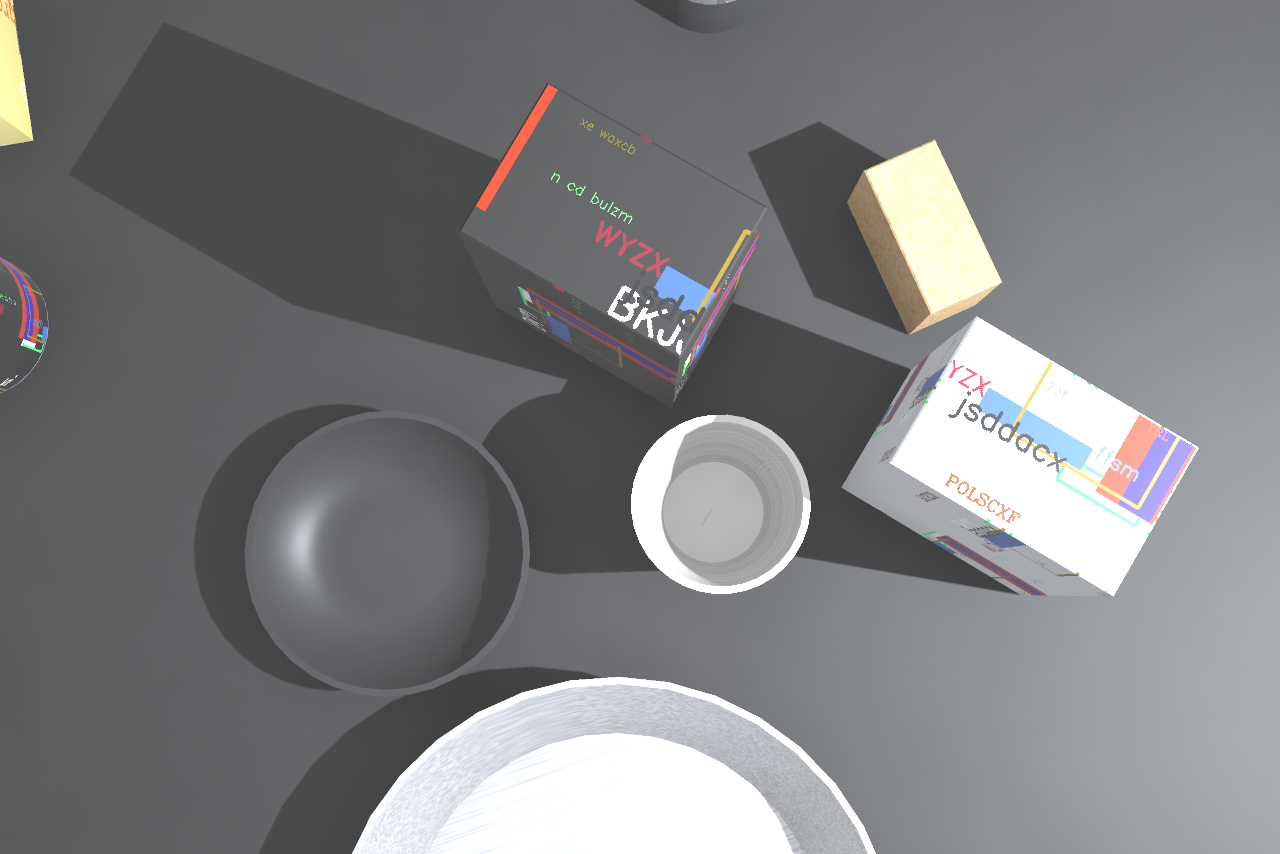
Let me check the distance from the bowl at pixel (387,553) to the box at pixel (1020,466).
approx. 297mm
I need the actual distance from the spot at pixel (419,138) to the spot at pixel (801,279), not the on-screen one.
approx. 189mm
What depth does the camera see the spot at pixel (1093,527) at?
approx. 633mm
